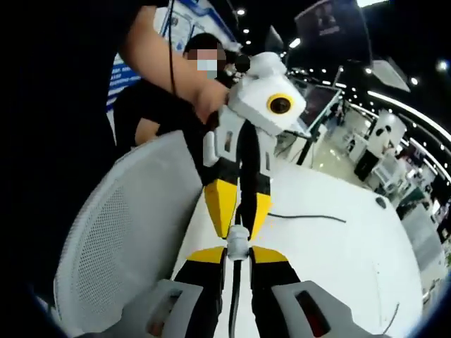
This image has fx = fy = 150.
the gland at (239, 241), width 18mm
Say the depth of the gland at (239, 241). 114mm
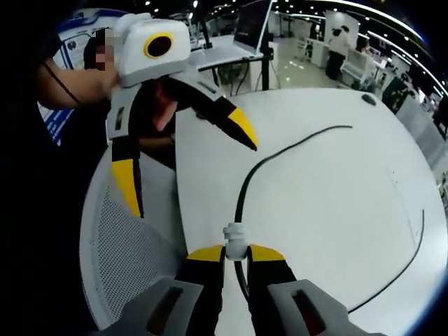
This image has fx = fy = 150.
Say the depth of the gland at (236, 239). 111mm
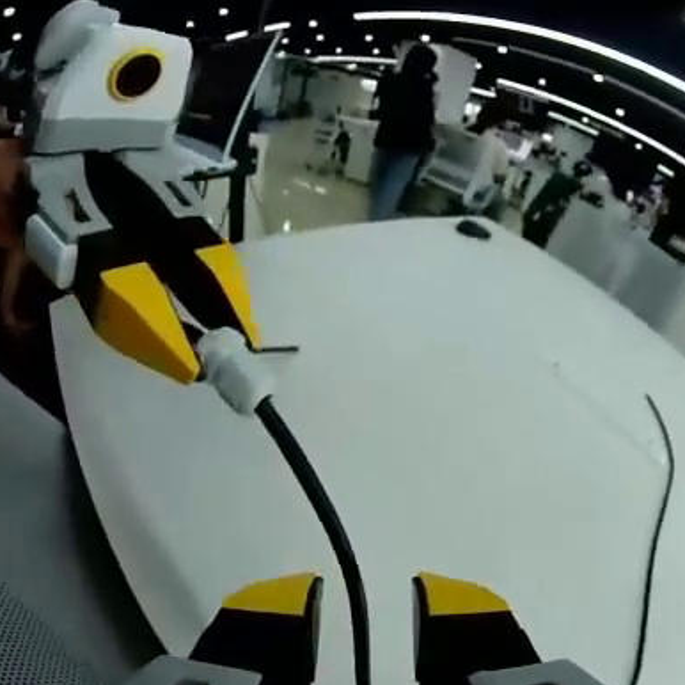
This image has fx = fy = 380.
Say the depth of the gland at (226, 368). 118mm
